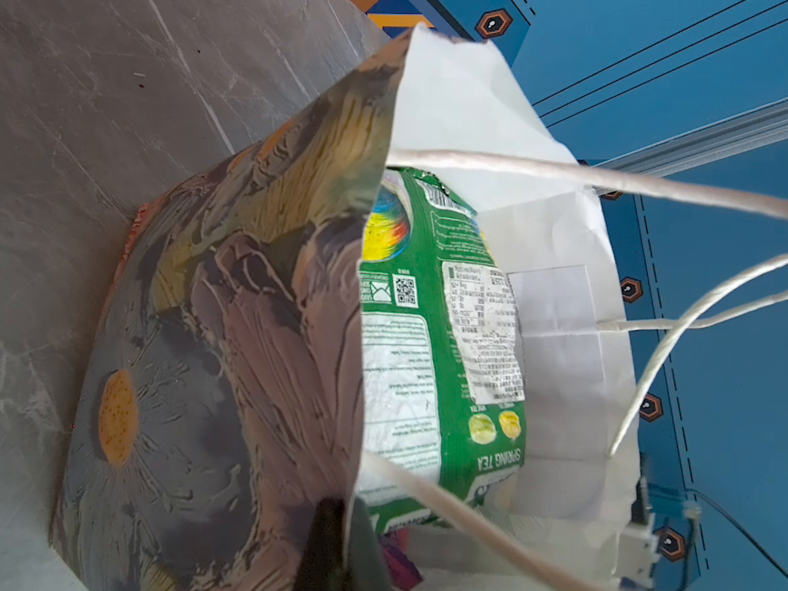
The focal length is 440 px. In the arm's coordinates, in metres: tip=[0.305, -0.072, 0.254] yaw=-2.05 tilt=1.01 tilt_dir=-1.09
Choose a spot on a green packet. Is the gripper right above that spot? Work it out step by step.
Green packet: pixel (442, 376)
Spot straight below the gripper: (271, 509)
Offset right in the picture ≈ 0.080 m
Offset up in the picture ≈ 0.036 m
Picture right, in the arm's axes = (cos(yaw), sin(yaw)) = (cos(-2.05), sin(-2.05)) = (-0.461, -0.887)
Picture up, in the arm's axes = (-sin(yaw), cos(yaw)) = (0.887, -0.461)
Move = offset right × picture right + offset up × picture up = 0.080 × (-0.461, -0.887) + 0.036 × (0.887, -0.461) = (-0.005, -0.088) m
Target = tip + move = (0.305, -0.072) + (-0.005, -0.088) = (0.300, -0.160) m
Length of the move = √((-0.005)² + (-0.088)²) = 0.088 m
Lined up (within 0.02 m)? 0.088 ≥ 0.02, so no
